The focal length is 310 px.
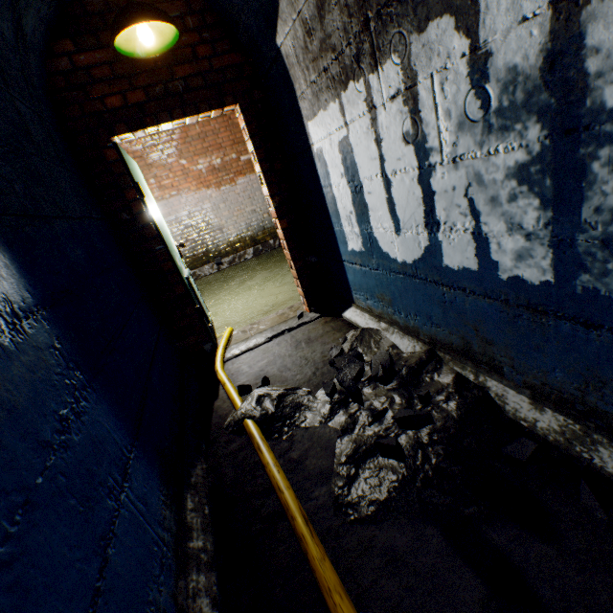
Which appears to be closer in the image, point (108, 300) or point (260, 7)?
point (108, 300)

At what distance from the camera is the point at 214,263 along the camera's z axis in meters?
7.52

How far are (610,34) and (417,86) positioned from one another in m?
0.69

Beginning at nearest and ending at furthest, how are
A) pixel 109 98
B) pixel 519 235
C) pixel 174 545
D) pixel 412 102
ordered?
pixel 519 235
pixel 174 545
pixel 412 102
pixel 109 98

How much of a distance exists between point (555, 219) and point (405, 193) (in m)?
0.77

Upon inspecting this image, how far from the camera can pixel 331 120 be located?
2.02m

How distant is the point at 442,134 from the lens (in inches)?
51.8

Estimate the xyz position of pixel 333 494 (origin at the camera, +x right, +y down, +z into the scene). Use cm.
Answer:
(13, 90, 147)

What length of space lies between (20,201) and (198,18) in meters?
2.22

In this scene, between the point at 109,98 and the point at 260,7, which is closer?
the point at 260,7

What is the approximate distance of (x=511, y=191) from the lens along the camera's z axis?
114cm

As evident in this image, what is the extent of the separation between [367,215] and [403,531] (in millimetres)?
1766

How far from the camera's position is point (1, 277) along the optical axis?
96cm

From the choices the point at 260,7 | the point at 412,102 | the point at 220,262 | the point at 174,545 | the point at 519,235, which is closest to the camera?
the point at 519,235

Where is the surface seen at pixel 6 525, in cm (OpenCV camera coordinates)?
(-62, 45, 63)

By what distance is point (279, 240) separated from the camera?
7.95 meters

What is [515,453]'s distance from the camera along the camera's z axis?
52.3 inches

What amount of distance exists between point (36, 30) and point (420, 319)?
3.18 m

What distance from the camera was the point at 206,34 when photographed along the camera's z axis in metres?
2.50

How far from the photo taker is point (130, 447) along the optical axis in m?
1.27

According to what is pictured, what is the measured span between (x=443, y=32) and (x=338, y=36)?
75 centimetres

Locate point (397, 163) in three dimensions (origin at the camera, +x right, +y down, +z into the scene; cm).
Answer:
(49, -76, 163)

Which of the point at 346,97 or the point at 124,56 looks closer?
the point at 346,97
